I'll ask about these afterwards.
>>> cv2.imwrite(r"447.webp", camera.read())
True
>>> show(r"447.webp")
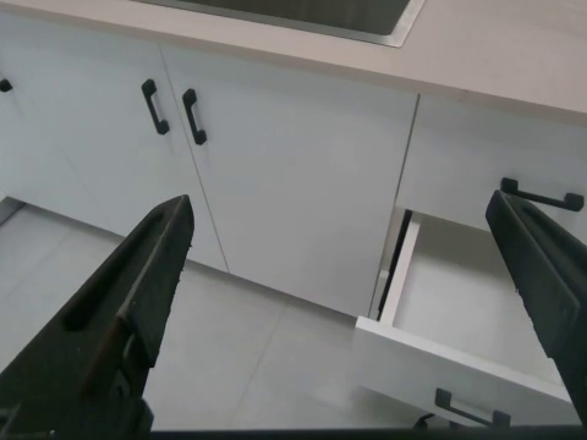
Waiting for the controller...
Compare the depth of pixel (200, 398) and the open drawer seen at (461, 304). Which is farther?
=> Pixel (200, 398).
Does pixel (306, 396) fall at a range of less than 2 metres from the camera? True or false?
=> True.
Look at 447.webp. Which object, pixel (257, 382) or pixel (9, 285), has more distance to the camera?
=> Pixel (9, 285).
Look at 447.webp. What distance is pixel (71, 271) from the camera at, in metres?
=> ~1.168 metres.
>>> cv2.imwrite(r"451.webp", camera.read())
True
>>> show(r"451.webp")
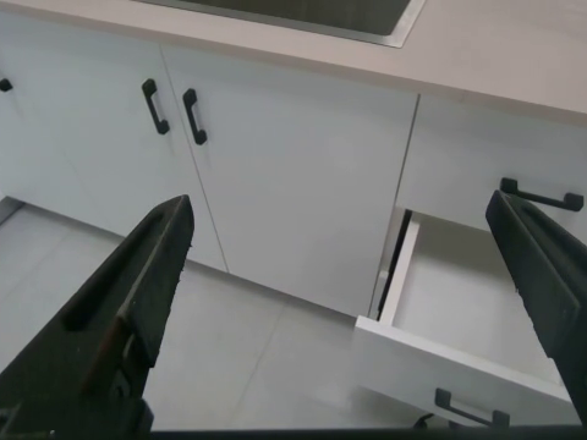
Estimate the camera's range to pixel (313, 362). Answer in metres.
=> ~0.988 metres.
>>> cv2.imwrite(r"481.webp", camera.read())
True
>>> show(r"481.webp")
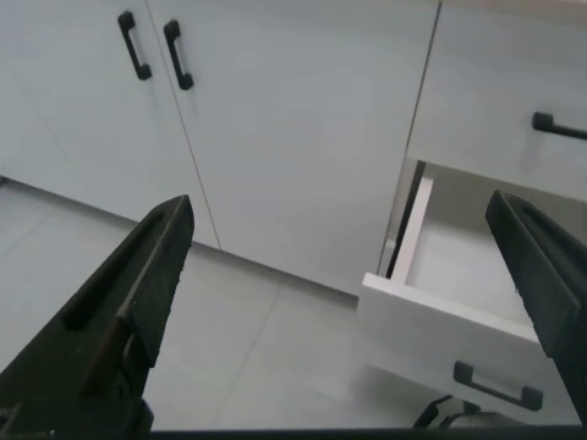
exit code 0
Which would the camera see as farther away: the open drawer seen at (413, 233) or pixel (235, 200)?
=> Pixel (235, 200).
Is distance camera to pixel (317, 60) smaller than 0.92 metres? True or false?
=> True.
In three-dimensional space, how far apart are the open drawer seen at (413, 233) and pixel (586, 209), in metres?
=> ~0.395 metres.
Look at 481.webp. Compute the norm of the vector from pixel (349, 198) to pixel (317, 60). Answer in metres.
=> ~0.232 metres.
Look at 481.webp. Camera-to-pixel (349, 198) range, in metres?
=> ~0.650 metres.
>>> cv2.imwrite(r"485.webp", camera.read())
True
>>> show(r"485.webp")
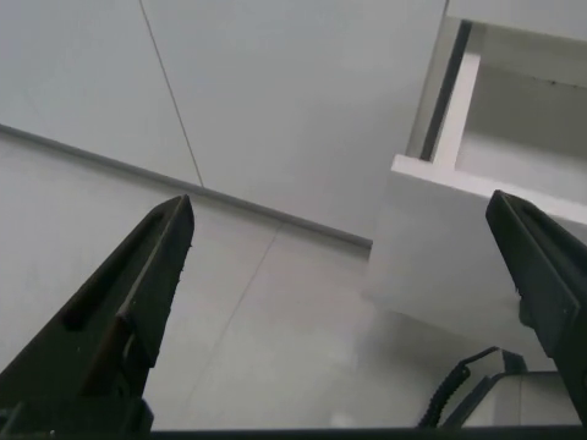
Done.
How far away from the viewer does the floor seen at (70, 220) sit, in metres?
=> ~0.889 metres.
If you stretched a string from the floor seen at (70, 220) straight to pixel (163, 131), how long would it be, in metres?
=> ~0.341 metres.
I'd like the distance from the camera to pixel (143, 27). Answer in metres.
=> ~0.574 metres.
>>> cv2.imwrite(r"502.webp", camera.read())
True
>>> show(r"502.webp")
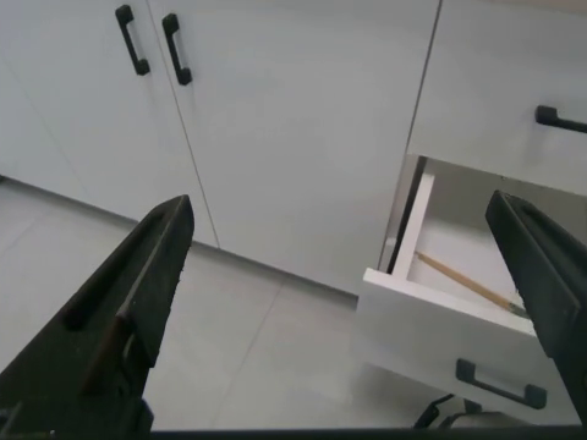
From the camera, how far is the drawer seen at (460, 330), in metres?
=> ~0.433 metres.
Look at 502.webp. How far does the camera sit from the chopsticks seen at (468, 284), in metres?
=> ~0.605 metres.
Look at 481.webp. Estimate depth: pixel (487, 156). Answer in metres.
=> ~0.492 metres.
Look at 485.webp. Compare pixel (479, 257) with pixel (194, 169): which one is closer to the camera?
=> Pixel (479, 257).
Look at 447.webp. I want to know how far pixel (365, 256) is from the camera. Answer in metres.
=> ~0.748 metres.
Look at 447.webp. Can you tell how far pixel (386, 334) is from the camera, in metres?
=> ~0.522 metres.
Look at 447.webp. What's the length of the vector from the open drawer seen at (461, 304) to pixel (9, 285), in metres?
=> ~1.188 metres.
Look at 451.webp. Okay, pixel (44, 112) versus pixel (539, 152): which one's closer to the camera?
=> Pixel (539, 152).
